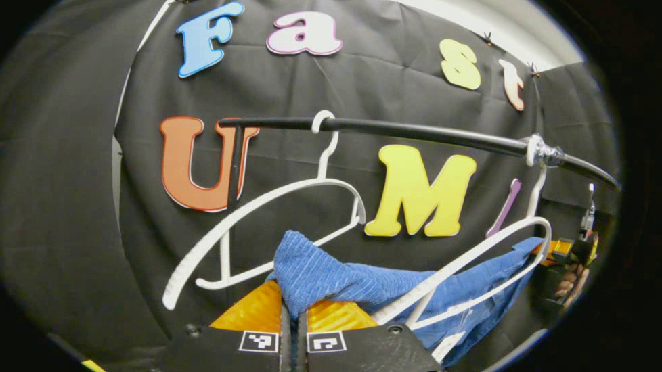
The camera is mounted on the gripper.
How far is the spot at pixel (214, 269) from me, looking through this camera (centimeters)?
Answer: Roughly 55.4 cm.
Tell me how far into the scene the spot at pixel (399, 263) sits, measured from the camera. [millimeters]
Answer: 628 mm.
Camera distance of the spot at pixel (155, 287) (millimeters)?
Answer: It's about 525 mm away.
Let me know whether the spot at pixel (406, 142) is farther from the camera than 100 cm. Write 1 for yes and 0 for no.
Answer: 0
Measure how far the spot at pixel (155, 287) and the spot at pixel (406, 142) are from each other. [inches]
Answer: Straight line: 40.5 in.
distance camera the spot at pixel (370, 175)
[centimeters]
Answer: About 55.5 cm from the camera.
